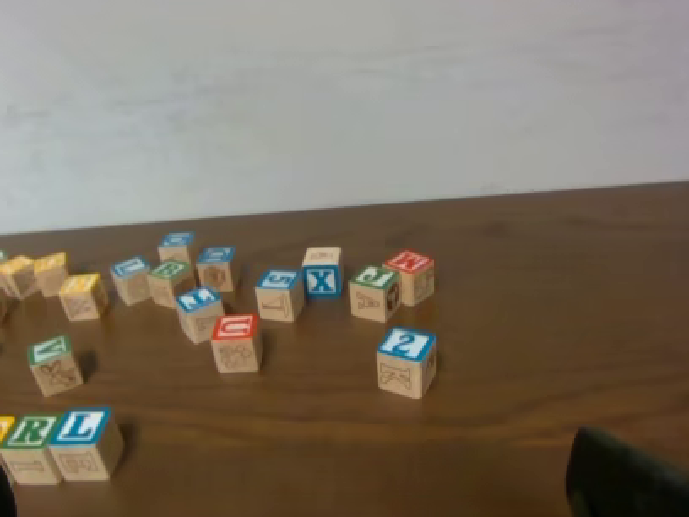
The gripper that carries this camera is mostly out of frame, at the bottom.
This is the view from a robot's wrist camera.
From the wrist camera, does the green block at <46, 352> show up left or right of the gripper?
left

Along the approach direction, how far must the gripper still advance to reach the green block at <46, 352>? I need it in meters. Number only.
0.269

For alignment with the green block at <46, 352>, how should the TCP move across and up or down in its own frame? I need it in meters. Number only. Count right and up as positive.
[-0.164, -0.132]

